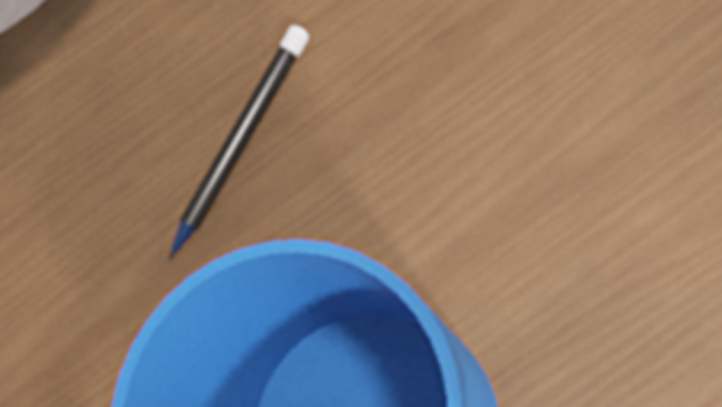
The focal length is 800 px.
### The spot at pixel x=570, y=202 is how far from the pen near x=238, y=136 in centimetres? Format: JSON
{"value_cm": 12.1}

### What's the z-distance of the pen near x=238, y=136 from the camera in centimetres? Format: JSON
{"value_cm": 29.7}

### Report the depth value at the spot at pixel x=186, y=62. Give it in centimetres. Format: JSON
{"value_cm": 32.3}

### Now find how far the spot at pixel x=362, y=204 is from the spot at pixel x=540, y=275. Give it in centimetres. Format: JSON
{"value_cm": 6.8}

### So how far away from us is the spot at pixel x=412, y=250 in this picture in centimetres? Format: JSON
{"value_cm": 27.3}

